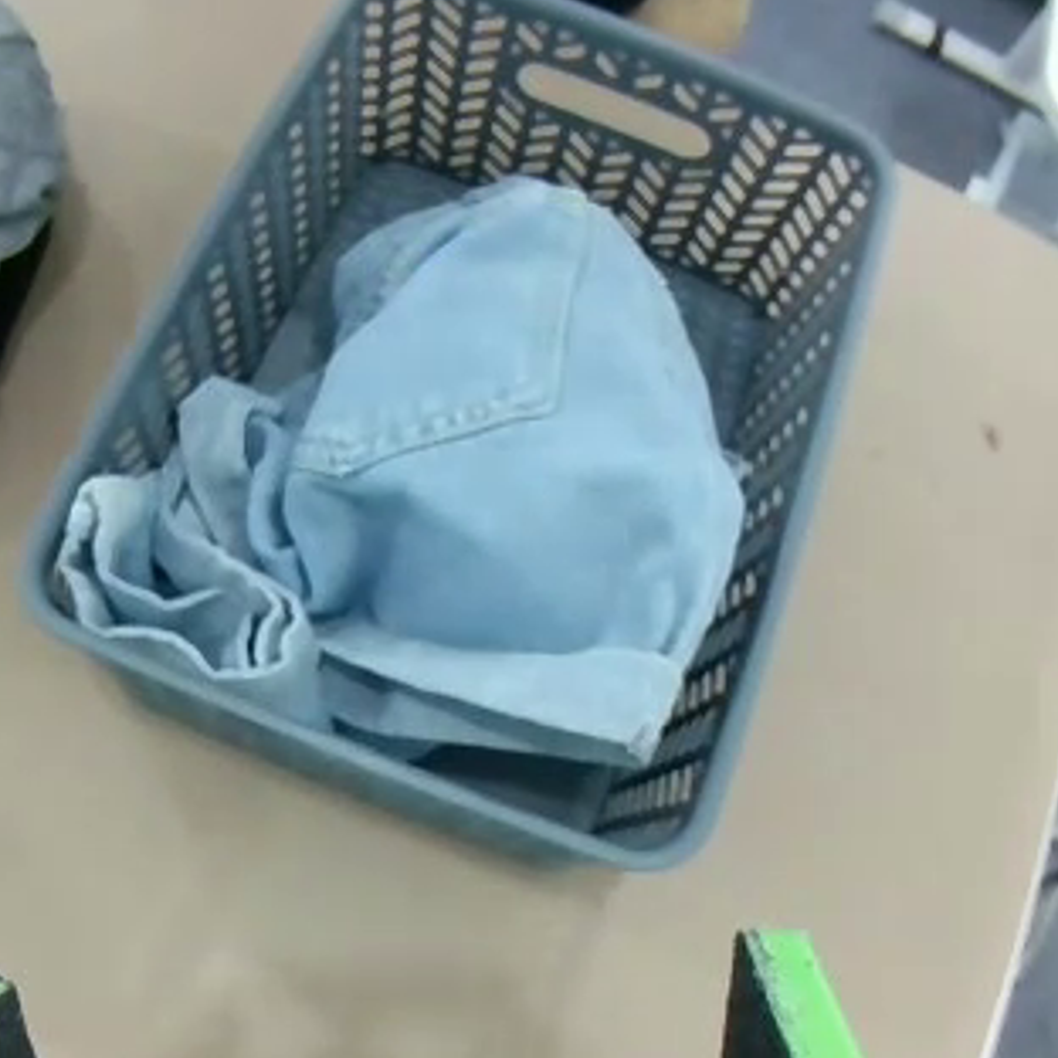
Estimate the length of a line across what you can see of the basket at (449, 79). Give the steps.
Actual span ~ 22.1 cm
Opposite edges: (173, 276), (803, 535)
Span in the image = sqrt((803 - 173)**2 + (535 - 276)**2) = 681 px
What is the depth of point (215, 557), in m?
0.388
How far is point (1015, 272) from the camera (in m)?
0.564
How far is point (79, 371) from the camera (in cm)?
50.6
